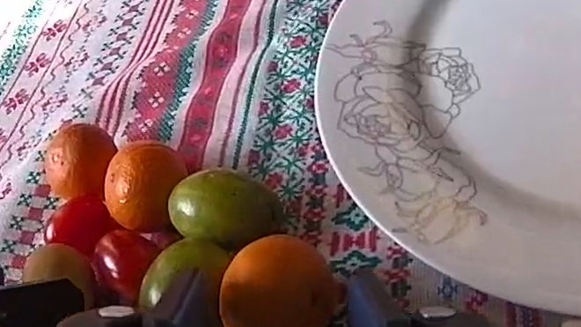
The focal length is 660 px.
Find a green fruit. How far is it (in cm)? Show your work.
Position in the image: (220, 206)
Edge pixels: (172, 193), (284, 224)
Size in pixels = √((284 − 172)² + (224 − 193)²) = 116 px
Physical size ≈ 3.7 cm
Distance = focal length × physical size / size in pixels = 660 × 3.7 / 116 = 21.1 cm
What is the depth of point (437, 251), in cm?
16.5
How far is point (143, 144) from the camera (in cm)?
22.5
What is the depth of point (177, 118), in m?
0.267
